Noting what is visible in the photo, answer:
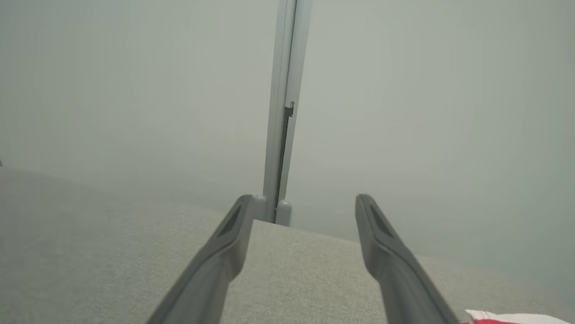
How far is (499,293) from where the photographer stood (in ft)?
0.919

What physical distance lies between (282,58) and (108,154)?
0.582 m

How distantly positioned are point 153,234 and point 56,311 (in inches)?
4.60

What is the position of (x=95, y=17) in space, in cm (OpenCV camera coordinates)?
(-45.5, -34.4, 62.1)

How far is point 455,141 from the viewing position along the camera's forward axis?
0.527m

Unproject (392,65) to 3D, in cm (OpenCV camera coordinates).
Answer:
(21.5, -19.6, 51.4)

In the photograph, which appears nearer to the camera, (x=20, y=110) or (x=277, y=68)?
(x=277, y=68)

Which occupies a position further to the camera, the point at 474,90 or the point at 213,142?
the point at 213,142

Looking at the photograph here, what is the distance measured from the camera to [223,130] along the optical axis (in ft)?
2.126

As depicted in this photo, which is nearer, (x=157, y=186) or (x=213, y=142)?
(x=213, y=142)

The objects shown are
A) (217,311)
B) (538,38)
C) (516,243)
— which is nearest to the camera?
(217,311)

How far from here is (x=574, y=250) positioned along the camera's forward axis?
0.530 metres

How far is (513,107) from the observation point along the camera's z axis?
47.9cm

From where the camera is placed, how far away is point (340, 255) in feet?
1.031

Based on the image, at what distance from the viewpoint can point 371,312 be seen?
0.758 ft

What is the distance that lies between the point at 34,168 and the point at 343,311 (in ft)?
3.528

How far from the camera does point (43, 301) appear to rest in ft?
0.660

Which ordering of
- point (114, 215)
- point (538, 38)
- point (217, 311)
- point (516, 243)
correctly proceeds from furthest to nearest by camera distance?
1. point (516, 243)
2. point (538, 38)
3. point (114, 215)
4. point (217, 311)

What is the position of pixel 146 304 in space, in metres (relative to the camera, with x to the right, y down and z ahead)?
(-0.122, 0.123, 0.211)

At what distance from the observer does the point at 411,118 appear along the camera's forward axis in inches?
21.07

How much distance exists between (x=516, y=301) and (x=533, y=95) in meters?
0.414

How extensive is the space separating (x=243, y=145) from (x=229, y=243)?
1.909ft

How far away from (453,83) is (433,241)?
384mm
